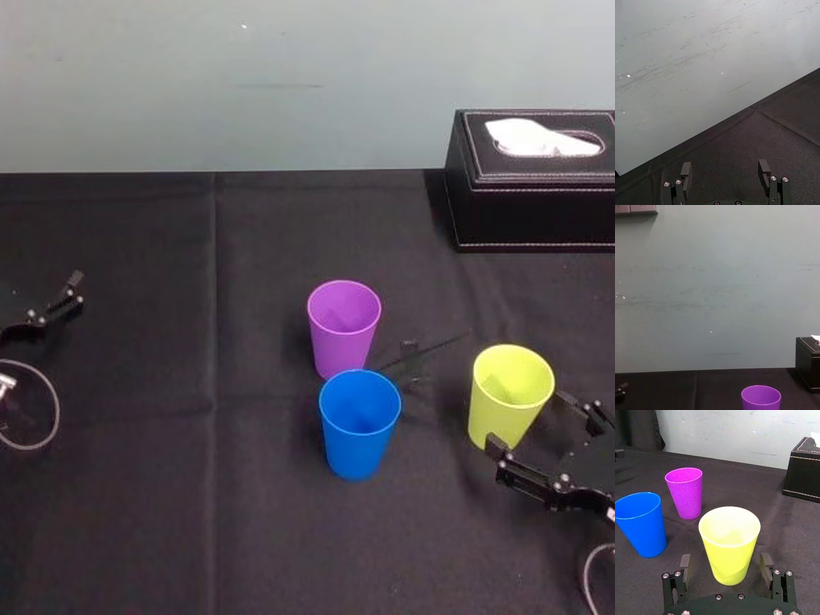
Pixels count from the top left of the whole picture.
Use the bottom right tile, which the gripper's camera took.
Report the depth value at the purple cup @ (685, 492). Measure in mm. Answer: 273 mm
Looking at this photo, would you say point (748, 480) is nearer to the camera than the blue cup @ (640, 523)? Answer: no
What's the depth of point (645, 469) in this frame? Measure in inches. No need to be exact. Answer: 21 in
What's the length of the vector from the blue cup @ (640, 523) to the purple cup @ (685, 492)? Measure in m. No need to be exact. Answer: 0.10 m
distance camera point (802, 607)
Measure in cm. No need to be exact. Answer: 18 cm
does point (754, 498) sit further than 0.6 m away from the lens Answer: no
